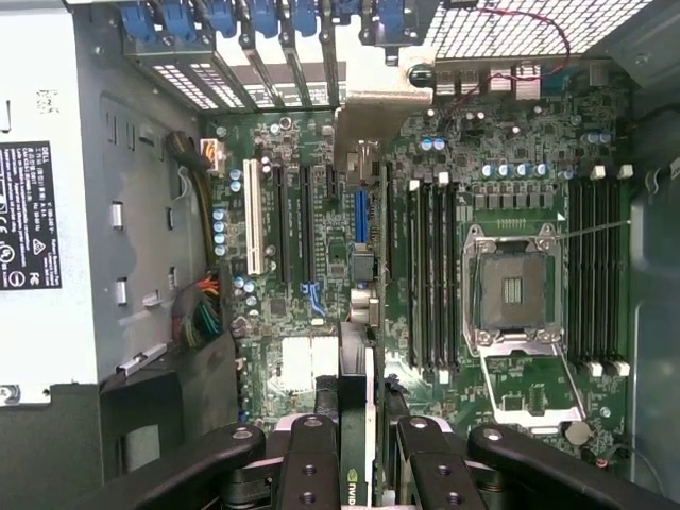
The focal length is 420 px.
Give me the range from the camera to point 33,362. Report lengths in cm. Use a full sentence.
The range from the camera to point 33,362 is 18.5 centimeters.
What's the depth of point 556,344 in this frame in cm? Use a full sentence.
The range from the camera to point 556,344 is 31.6 centimeters.
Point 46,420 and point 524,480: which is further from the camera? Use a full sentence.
Comparing point 524,480 and point 46,420, the more distant object is point 46,420.
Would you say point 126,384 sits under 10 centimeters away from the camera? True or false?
false
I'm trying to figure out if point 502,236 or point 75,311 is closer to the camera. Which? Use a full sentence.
When point 502,236 and point 75,311 are compared by distance to the camera, the closer is point 75,311.
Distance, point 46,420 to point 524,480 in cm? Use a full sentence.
The vector from point 46,420 to point 524,480 has a length of 19.9 centimeters.
